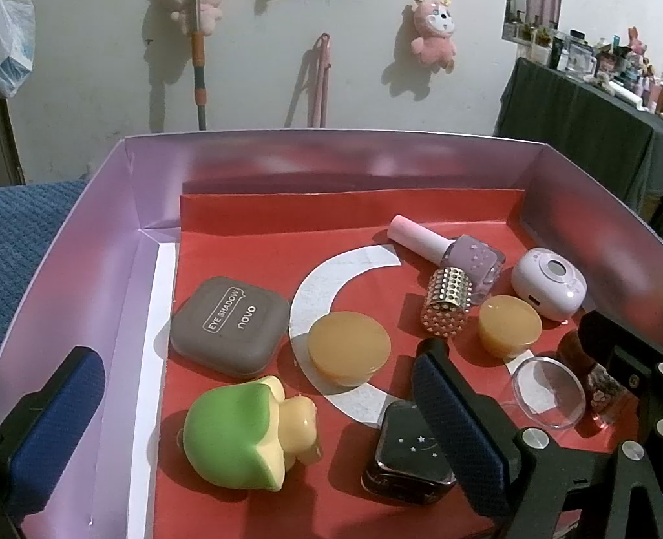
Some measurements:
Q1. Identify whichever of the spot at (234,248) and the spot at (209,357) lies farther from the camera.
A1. the spot at (234,248)

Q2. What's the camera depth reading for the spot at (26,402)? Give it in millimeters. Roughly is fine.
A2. 68mm

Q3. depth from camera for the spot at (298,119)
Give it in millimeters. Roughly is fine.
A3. 1249mm

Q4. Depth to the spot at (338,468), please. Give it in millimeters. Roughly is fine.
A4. 145mm

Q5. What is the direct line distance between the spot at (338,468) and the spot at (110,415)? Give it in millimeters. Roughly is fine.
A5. 98mm

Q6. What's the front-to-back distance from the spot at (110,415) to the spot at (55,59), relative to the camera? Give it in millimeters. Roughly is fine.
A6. 750mm

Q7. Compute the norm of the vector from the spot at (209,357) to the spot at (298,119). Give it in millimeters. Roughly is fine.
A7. 1209mm

